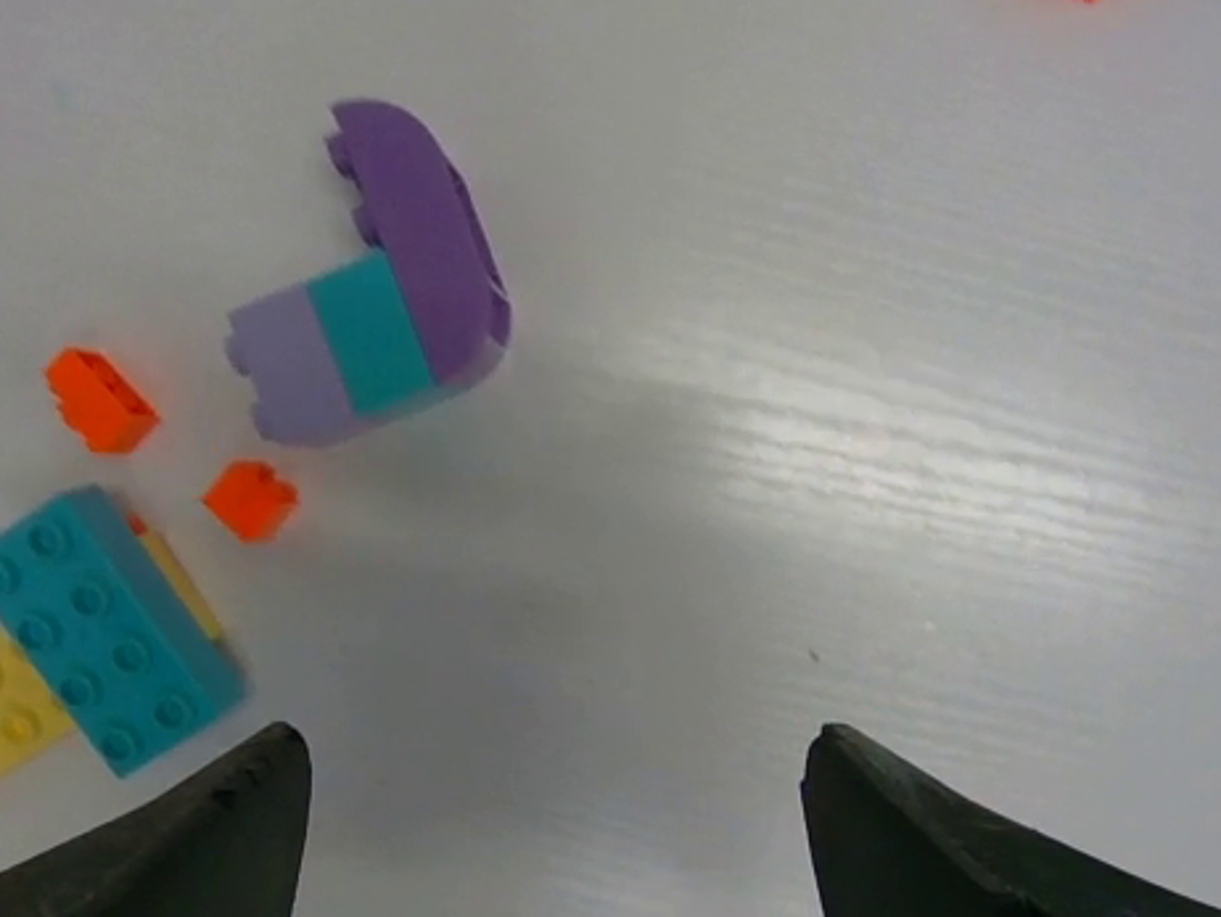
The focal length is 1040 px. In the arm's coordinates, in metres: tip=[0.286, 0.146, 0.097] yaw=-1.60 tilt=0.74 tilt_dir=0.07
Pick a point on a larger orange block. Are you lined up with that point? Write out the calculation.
Larger orange block: at (99, 405)
Spot straight below the gripper: (598, 632)
Error right in the image ≈ -0.118 m
Error up in the image ≈ 0.057 m
Image right, in the arm's axes = (cos(yaw), sin(yaw)) = (cos(-1.60), sin(-1.60)) = (-0.029, -1.000)
Image up, in the arm's axes = (-sin(yaw), cos(yaw)) = (1.000, -0.029)
Move = error right · image right + error up · image up = -0.118 · (-0.029, -1.000) + 0.057 · (1.000, -0.029) = (0.060, 0.116) m
Goal = tip + move = (0.286, 0.146) + (0.060, 0.116) = (0.346, 0.262) m
Length of the move = √(0.060² + 0.116²) = 0.131 m
Lined up (within 0.02 m)? 0.131 ≥ 0.02, so no
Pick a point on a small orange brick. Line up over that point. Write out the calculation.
Small orange brick: at (247, 498)
Spot straight below the gripper: (598, 632)
Error right in the image ≈ -0.083 m
Error up in the image ≈ 0.035 m
Image right, in the arm's axes = (cos(yaw), sin(yaw)) = (cos(-1.60), sin(-1.60)) = (-0.029, -1.000)
Image up, in the arm's axes = (-sin(yaw), cos(yaw)) = (1.000, -0.029)
Move = error right · image right + error up · image up = -0.083 · (-0.029, -1.000) + 0.035 · (1.000, -0.029) = (0.037, 0.082) m
Goal = tip + move = (0.286, 0.146) + (0.037, 0.082) = (0.323, 0.228) m
Length of the move = √(0.037² + 0.082²) = 0.090 m
Already lined up (within 0.02 m)? 0.090 ≥ 0.02, so no
